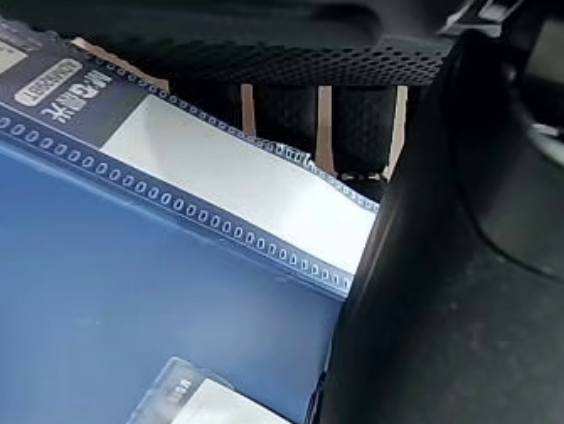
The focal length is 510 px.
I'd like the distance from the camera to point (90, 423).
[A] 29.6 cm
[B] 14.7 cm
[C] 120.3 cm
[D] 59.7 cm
[B]
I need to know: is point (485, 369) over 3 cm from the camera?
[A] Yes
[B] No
[A]
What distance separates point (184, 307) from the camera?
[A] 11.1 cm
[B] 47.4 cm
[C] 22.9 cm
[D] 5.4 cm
[A]
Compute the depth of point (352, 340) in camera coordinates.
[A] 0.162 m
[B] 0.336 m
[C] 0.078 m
[C]
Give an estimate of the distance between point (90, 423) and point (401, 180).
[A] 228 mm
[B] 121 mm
[B]
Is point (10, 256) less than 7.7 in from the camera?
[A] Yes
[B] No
[A]
